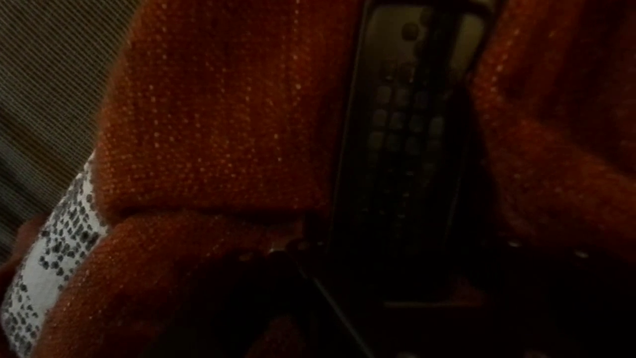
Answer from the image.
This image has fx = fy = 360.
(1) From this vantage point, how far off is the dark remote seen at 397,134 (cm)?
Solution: 14.0 centimetres.
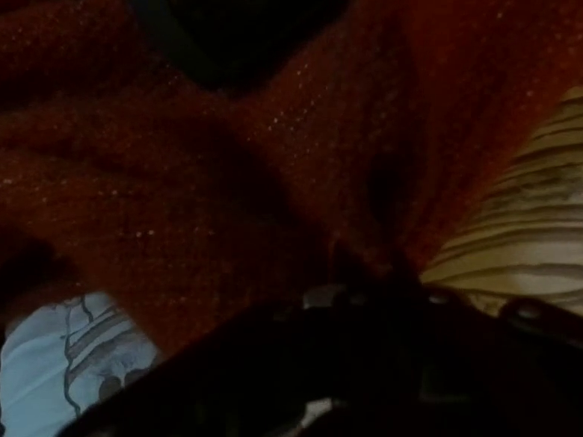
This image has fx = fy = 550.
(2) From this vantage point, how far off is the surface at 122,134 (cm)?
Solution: 20.3 centimetres.
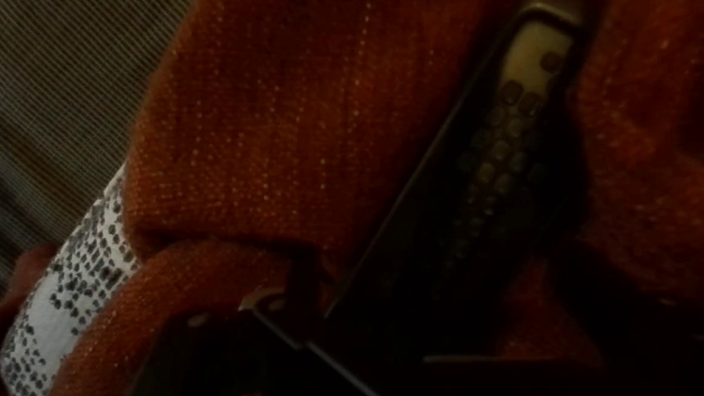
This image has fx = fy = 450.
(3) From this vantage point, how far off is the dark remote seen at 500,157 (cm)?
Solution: 14.7 centimetres.
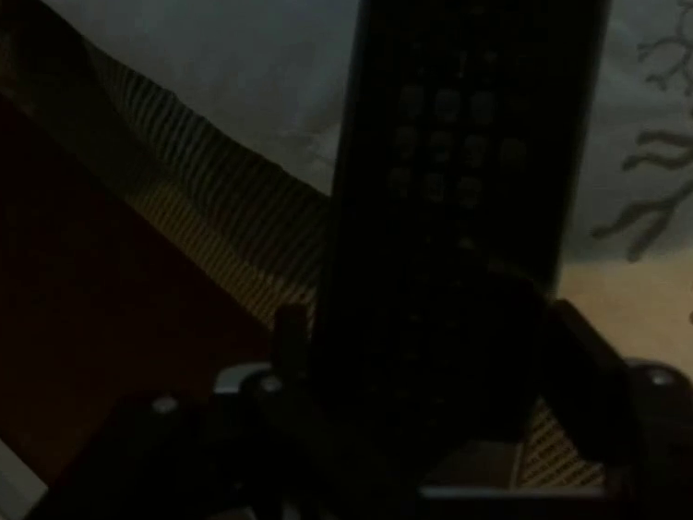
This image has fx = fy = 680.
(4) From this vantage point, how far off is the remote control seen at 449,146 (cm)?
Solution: 14.9 centimetres.
